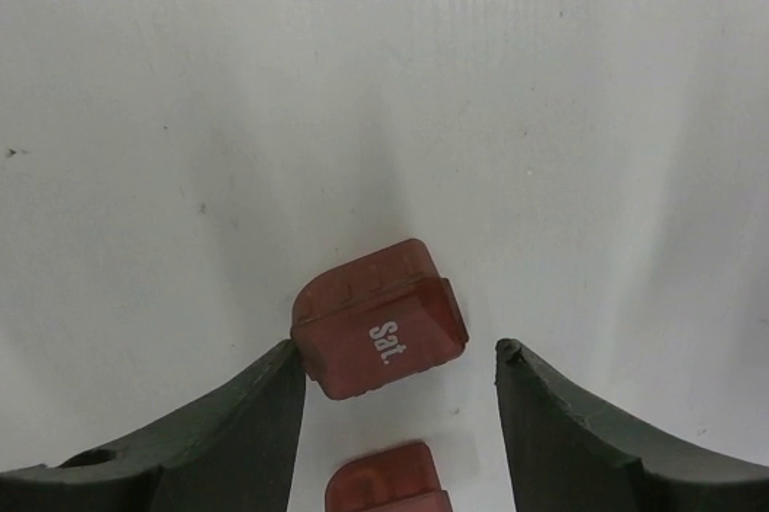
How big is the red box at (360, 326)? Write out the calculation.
Physical size ≈ 3.8 cm
Edges: (301, 349), (451, 291)
Size in pixels = √((451 - 301)² + (349 - 291)²) = 161 px
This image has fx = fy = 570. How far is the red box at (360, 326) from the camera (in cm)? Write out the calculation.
Distance = focal length · physical size / size in pixels = 570 · 3.8 / 161 = 13.5 cm
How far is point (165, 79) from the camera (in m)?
0.118
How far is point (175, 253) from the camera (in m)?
0.140
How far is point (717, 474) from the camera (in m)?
0.063
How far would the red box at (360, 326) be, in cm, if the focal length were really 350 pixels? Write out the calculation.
Distance = focal length · physical size / size in pixels = 350 · 3.8 / 161 = 8.3 cm
